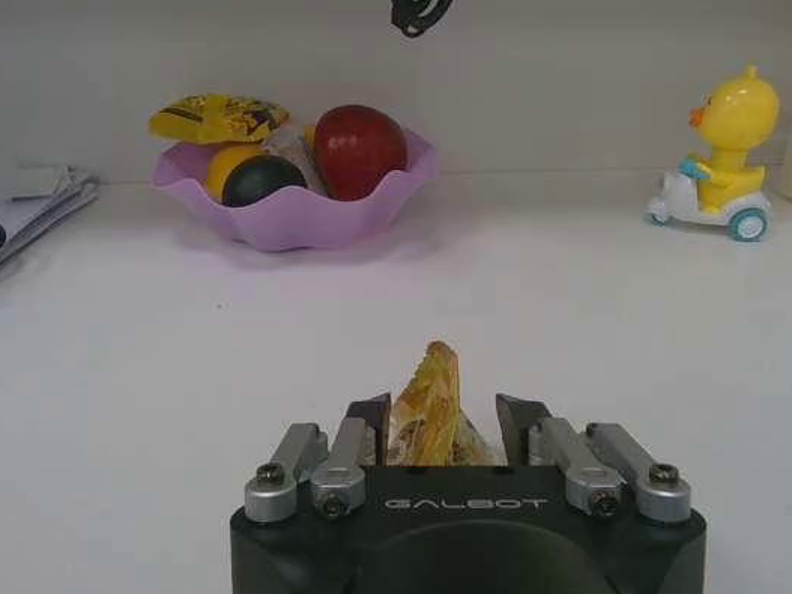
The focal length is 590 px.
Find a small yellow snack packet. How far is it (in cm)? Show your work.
Location: (202, 118)
Edges: (151, 118), (286, 118)
Span in pixels = 286 - 151 = 135 px
Actual span ≈ 10.1 cm
Distance = focal length · actual span / span in pixels = 590 · 10.1 / 135 = 44.1 cm
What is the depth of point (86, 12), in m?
0.493
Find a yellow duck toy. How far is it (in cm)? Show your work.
Location: (735, 121)
Edges: (713, 212), (743, 75)
Span in pixels = √((743 - 713)² + (212 - 75)²) = 140 px
Actual span ≈ 10.0 cm
Distance = focal length · actual span / span in pixels = 590 · 10.0 / 140 = 42.1 cm
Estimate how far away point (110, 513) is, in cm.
21.7
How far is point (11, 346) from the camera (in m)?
0.315
